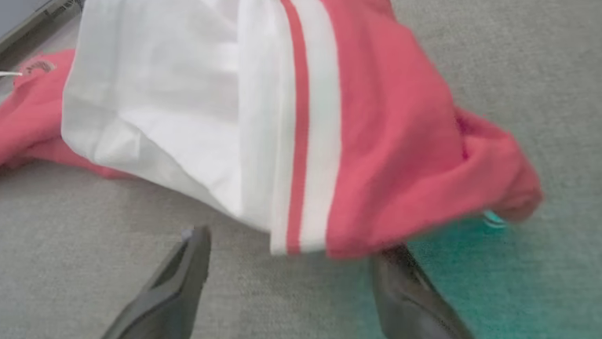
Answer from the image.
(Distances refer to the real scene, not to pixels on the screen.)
[INFO] distance between the spot at (443, 168) and the spot at (581, 235): 1.9in.
[INFO] z offset the spot at (218, 214) from the spot at (581, 235): 1.8in.
[INFO] the spot at (381, 44) camera range: 4.5in.
[INFO] depth at the spot at (443, 168): 3.5in.
[INFO] the spot at (484, 68) depth value: 6.4in.
[INFO] which farther the spot at (507, 227) or the spot at (54, 303): The spot at (54, 303).
